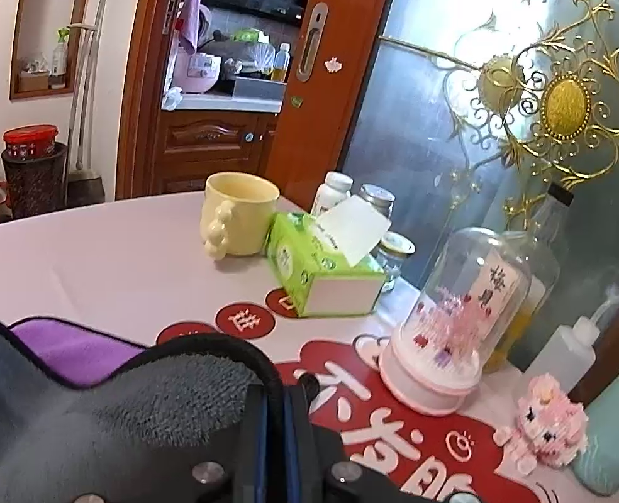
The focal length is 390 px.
Straight-line distance, the surface at (160, 95) to the surface at (225, 414), in cm? Roughly is fine. Return JSON. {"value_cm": 125}
Looking at this photo, what's the depth of the surface at (565, 83), in cm? Roughly is fine. Return JSON. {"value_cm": 38}
Depth estimate for the surface at (225, 414), please. In cm, please. Roughly is fine. Return JSON. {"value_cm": 11}
Is the surface at (149, 327) nearer than 69 centimetres to the camera or not? Return JSON. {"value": true}
Compute the depth of the surface at (153, 246) in camera coordinates. In cm, please. Roughly is fine. Return JSON. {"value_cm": 46}
Estimate the real-world distance between the surface at (565, 83) and the surface at (153, 246). In cm, please. Roughly is fine. Return JSON. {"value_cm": 57}
What distance separates the surface at (136, 138) from the camera, in cm? Roughly is fine. Return JSON. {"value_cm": 115}
